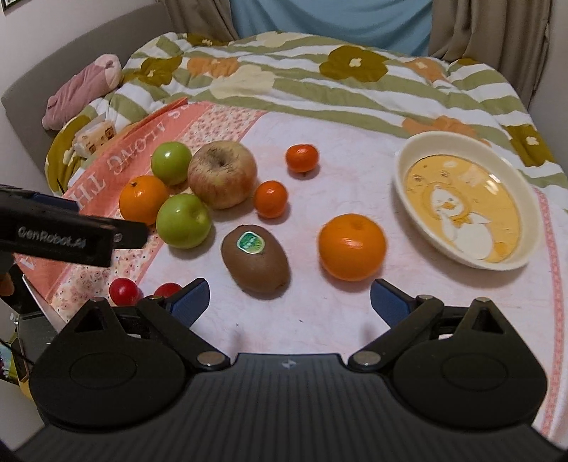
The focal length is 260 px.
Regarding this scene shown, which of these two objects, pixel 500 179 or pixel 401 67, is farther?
pixel 401 67

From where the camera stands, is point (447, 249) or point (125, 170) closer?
point (447, 249)

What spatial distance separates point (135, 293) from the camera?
216 mm

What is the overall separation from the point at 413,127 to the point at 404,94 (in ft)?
0.49

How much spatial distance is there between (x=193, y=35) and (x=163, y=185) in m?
1.39

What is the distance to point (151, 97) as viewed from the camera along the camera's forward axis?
839mm

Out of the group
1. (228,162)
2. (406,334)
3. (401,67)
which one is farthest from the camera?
(401,67)

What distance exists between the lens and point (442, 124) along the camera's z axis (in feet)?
2.08

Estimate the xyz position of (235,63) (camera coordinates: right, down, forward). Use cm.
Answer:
(-20.8, -63.3, 92.3)

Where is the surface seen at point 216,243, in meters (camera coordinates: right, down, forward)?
(-0.072, 0.023, 0.260)

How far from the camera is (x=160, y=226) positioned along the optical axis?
9.14 inches

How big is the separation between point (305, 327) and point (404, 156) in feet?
0.69

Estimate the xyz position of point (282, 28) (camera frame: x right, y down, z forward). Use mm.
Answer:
(-30, -1129, 1266)

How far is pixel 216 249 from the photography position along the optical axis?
0.839 feet

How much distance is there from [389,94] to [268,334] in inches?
30.47

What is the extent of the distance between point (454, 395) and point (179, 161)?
0.32 meters

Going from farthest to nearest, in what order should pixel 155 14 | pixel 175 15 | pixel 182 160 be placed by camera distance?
pixel 175 15, pixel 155 14, pixel 182 160

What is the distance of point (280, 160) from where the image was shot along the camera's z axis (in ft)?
1.06

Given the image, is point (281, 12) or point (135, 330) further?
point (281, 12)

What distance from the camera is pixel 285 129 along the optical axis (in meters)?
0.36

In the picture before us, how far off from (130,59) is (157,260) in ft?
4.17

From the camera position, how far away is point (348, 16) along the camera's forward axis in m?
1.09

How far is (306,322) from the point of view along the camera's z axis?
0.21 metres
